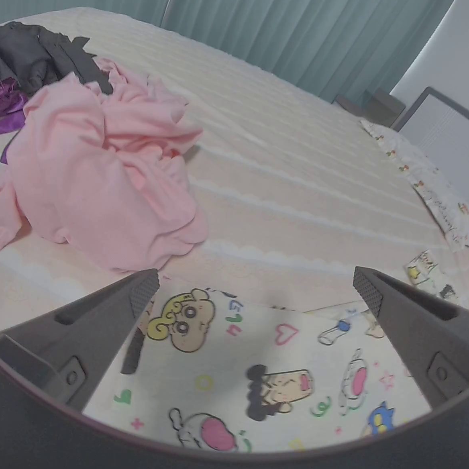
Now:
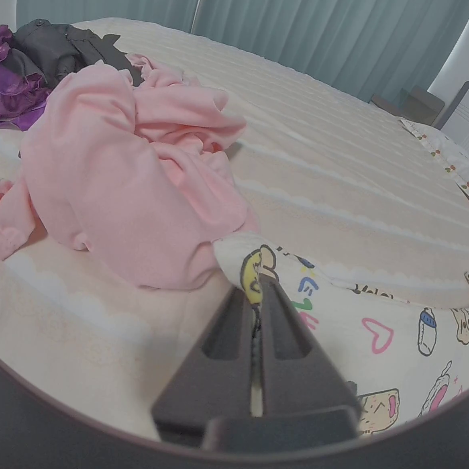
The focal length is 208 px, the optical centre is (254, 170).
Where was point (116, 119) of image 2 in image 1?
[90, 136]
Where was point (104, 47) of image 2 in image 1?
[74, 52]
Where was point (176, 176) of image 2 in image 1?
[139, 181]
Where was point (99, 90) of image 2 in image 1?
[74, 109]
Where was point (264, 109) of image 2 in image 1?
[223, 112]
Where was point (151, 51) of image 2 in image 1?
[119, 48]
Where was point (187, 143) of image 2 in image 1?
[148, 151]
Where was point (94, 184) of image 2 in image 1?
[74, 190]
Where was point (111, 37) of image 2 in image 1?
[81, 40]
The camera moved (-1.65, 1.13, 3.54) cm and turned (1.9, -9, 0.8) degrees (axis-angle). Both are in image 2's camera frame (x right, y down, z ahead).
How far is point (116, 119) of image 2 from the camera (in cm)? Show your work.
Match in image 1: (90, 136)
Lens distortion: too large to triangulate
Depth by eye ≈ 10.7 cm
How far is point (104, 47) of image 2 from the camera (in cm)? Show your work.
Match in image 1: (74, 52)
Lens distortion: too large to triangulate
Depth by eye ≈ 22.6 cm
